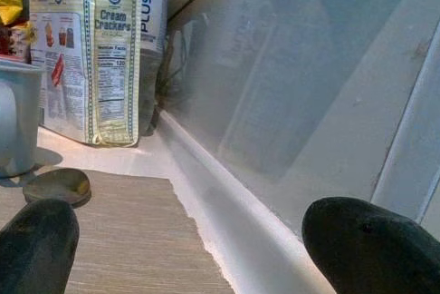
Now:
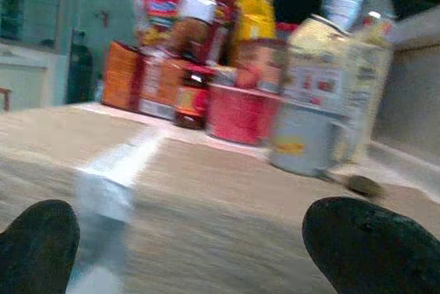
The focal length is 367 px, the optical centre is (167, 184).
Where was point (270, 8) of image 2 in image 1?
out of view
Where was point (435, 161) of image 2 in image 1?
[197, 137]
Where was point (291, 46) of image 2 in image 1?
out of view
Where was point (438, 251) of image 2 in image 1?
on the gripper
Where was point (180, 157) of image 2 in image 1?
out of view
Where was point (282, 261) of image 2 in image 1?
out of view
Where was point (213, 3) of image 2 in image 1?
out of view
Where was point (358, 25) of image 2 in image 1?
out of view
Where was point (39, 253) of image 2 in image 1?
on the gripper
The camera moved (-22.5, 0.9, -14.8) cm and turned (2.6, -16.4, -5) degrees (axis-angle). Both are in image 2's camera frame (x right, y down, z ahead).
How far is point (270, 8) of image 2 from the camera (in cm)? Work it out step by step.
Same point in image 1: out of view, so can't triangulate
Depth ≈ 64.6 cm
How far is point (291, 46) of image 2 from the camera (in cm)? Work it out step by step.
Same point in image 1: out of view, so can't triangulate
Depth ≈ 62.5 cm
